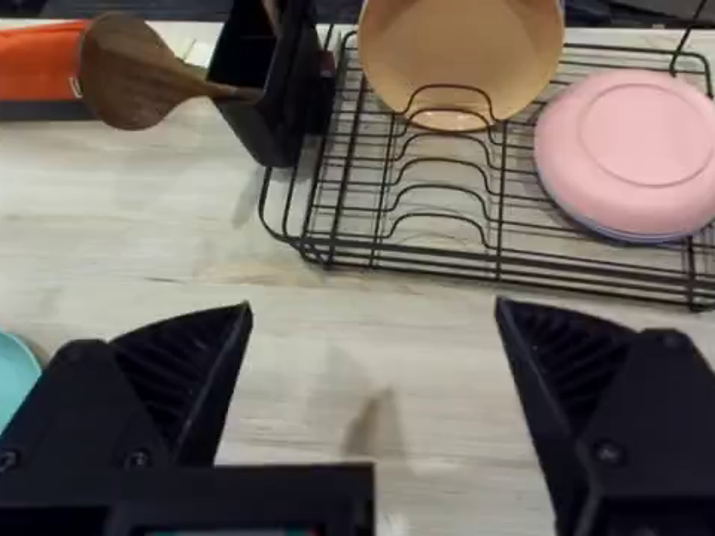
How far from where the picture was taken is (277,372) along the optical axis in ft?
1.529

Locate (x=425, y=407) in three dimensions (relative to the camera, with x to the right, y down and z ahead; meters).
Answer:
(0.055, 0.114, 0.446)

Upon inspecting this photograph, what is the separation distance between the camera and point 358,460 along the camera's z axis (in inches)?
17.09

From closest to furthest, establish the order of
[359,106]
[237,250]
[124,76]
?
[124,76]
[237,250]
[359,106]

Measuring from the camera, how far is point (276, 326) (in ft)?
1.580

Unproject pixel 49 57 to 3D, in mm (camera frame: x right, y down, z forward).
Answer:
(-293, -201, 519)

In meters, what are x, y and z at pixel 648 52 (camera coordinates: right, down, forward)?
(0.304, -0.225, 0.561)

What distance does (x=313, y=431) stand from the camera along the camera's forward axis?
44.6 cm

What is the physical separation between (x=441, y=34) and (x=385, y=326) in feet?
0.869

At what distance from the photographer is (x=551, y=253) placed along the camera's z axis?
1.605ft

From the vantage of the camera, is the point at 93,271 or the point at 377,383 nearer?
the point at 377,383

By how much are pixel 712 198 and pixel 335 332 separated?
0.333m

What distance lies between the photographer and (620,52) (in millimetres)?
563

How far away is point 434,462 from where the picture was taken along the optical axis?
1.409ft

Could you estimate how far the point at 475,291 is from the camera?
1.575 feet

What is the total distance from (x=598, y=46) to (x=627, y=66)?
0.122ft

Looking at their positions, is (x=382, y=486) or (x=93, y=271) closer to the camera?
(x=382, y=486)

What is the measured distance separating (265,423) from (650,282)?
349mm

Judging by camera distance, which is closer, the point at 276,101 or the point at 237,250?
the point at 276,101

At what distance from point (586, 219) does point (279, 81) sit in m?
0.284

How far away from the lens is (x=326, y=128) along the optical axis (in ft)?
1.769

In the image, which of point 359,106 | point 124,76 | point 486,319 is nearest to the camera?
point 124,76

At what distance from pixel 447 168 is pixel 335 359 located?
0.702ft
